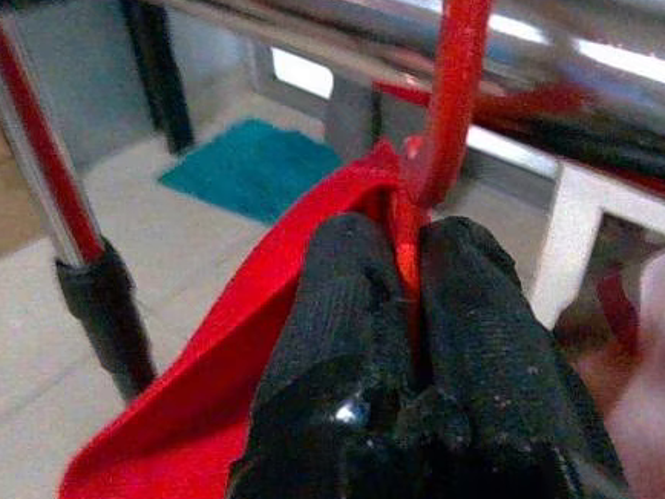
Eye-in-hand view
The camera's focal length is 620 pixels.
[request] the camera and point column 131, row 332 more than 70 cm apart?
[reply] no
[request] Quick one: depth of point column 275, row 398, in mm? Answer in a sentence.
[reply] Seen from the camera, point column 275, row 398 lies at a depth of 64 mm.
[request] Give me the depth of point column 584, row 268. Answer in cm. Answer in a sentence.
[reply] From the lens, point column 584, row 268 is about 82.5 cm away.
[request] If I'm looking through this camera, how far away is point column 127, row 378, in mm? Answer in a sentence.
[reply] Looking through the camera, point column 127, row 378 is about 351 mm away.
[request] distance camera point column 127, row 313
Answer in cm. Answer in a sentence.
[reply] Point column 127, row 313 appears at a camera distance of 32.4 cm.
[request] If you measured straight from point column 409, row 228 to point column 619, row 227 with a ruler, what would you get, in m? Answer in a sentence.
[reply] A string stretched from point column 409, row 228 to point column 619, row 227 would measure 0.780 m.
